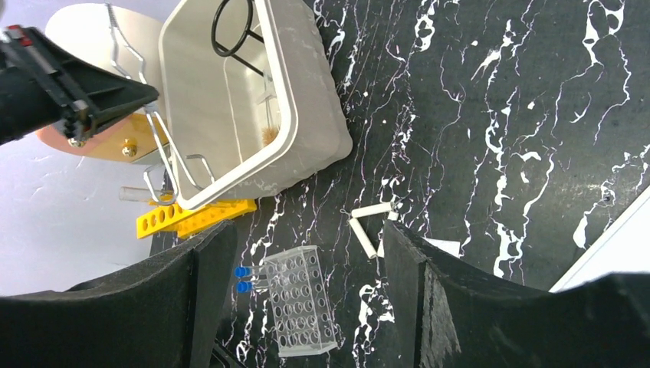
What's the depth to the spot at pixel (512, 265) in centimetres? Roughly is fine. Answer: 31
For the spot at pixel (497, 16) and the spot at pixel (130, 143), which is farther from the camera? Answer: spot at pixel (130, 143)
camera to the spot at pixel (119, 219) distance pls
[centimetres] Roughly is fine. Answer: 76
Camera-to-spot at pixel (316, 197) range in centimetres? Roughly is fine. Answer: 46
